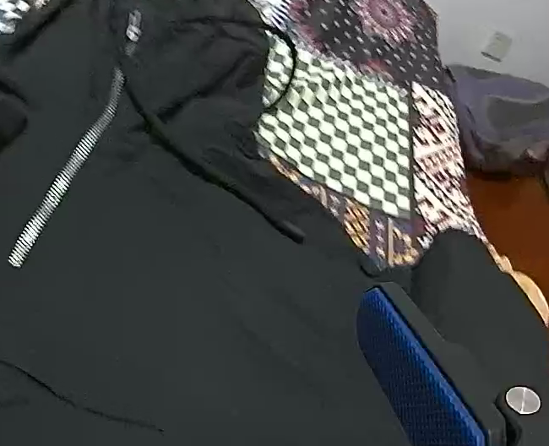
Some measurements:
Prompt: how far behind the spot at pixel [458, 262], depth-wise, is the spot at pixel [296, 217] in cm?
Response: Roughly 5.2 centimetres farther from the camera.

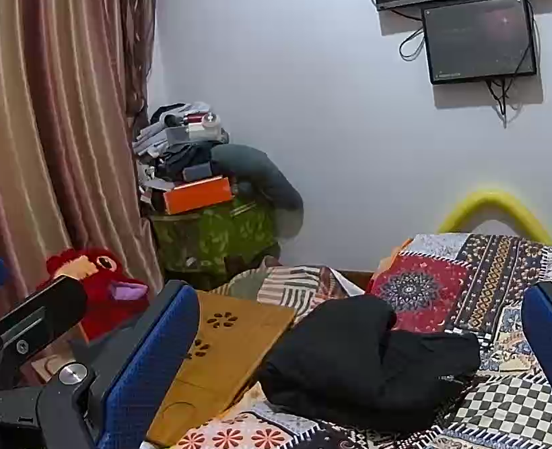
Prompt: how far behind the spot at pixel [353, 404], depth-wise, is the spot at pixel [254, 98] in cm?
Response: Roughly 139.5 centimetres farther from the camera.

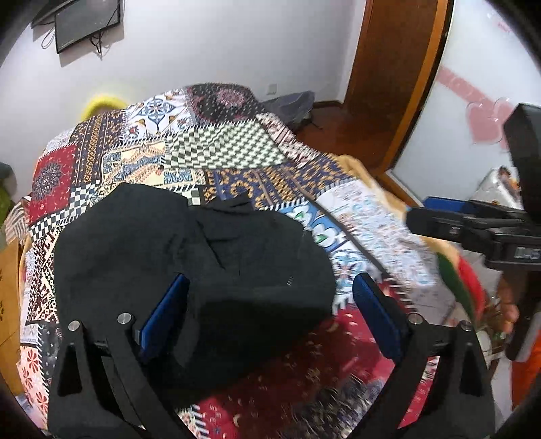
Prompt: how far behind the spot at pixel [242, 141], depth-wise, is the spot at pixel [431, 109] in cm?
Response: Roughly 23.0 centimetres farther from the camera.

